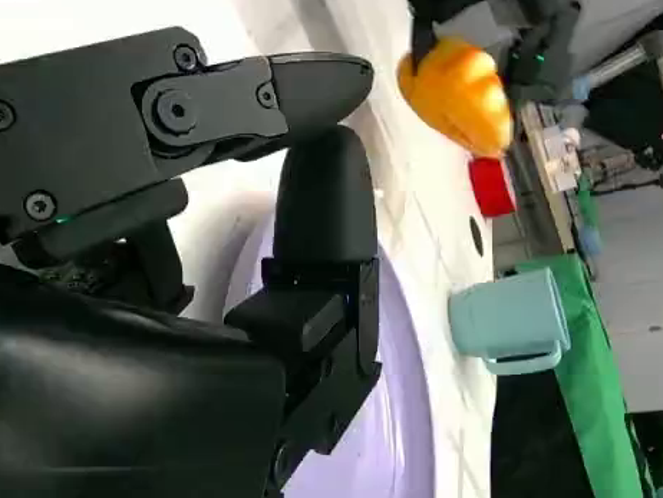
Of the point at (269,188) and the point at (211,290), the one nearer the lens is the point at (211,290).
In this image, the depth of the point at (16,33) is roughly 16.7 cm.
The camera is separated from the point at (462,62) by 35.2 cm.
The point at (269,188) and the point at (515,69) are 18.9 cm apart.
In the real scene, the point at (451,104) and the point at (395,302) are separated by 13.0 cm, point to point.
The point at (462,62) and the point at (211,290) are 22.3 cm apart.
